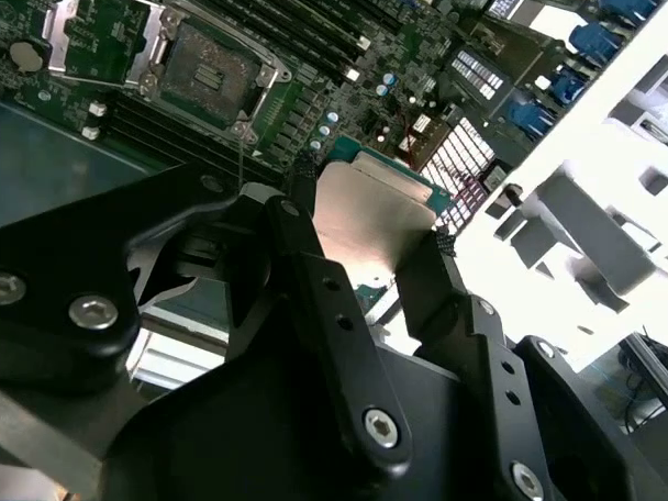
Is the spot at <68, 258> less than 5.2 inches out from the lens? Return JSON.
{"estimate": true}
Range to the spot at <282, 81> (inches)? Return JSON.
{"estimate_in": 12.4}
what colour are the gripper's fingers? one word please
black
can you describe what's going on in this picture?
a black robot gripper is holding a flat, shiny metal-topped chip between its fingers, above a green circuit board. the board has an open socket, long dark memory slots and a few blue connectors. off to the right there's a white tray or block with cut-out shapes in it.
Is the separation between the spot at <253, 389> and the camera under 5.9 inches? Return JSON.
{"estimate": true}
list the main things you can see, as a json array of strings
["black gripper", "chip with a metal top", "green circuit board", "cpu socket", "memory slots", "blue connectors", "white tray with cut-outs"]
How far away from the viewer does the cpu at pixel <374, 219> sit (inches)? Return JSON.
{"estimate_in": 5.7}
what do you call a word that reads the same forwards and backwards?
it's called a palindrome.
